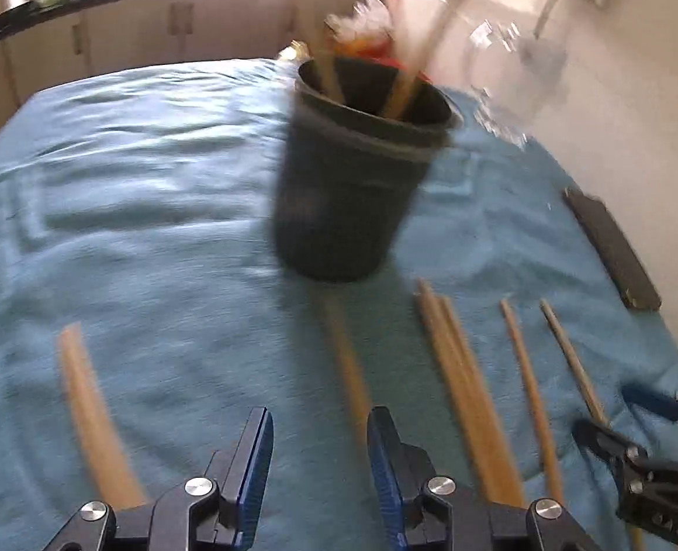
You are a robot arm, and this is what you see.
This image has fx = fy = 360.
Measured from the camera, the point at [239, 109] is 30.9cm away.
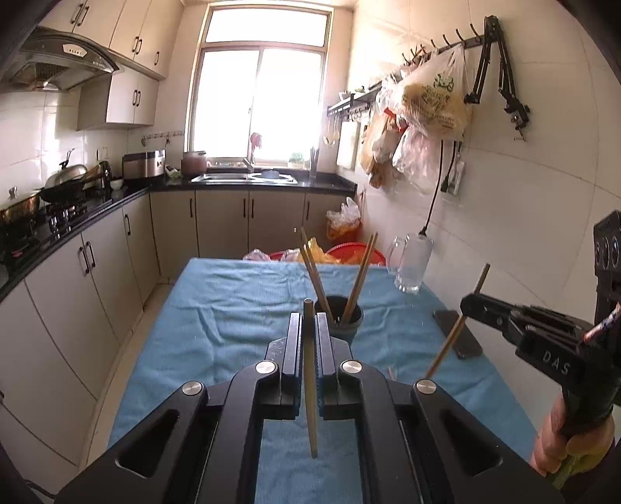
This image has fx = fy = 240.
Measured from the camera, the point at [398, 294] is 61.6cm away.
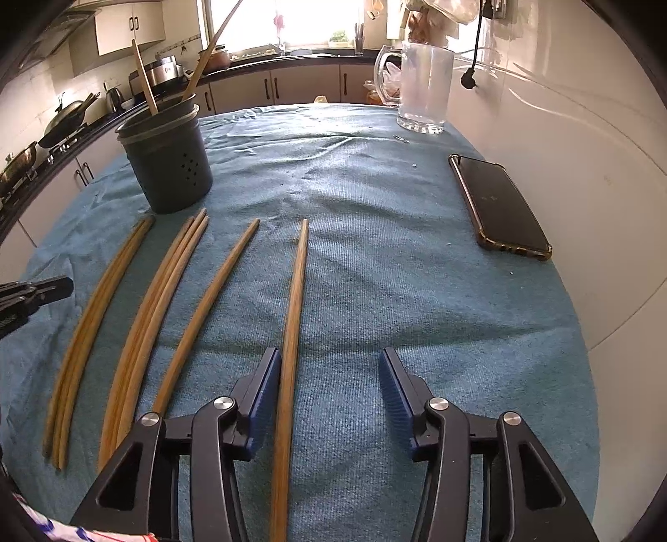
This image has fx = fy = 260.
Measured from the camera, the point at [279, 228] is 18.7cm away.
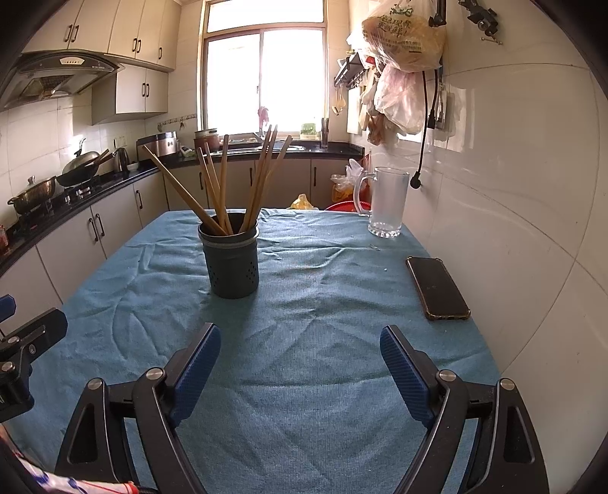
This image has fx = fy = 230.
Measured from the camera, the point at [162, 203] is 147.8cm away.
